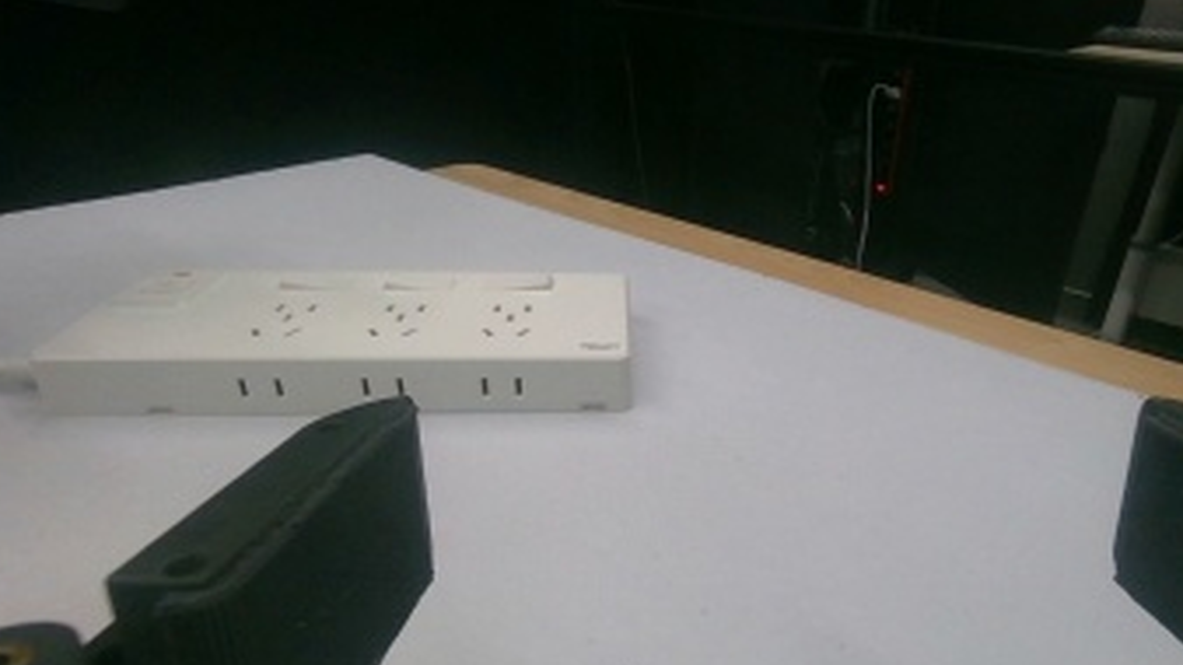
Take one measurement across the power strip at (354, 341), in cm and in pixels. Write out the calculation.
Real span ≈ 21.9 cm
Edges: (50, 341), (628, 341)
Span in the image = 628 − 50 = 578 px
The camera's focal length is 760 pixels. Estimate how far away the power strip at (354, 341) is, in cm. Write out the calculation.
Distance from the camera = focal length × real span ÷ span in the image = 760 × 21.9 ÷ 578 = 28.8 cm
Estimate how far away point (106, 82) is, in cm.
89.1
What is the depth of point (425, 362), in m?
0.290
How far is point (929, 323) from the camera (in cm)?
43.5
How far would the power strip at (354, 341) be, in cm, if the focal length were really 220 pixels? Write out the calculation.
Distance from the camera = focal length × real span ÷ span in the image = 220 × 21.9 ÷ 578 = 8.3 cm
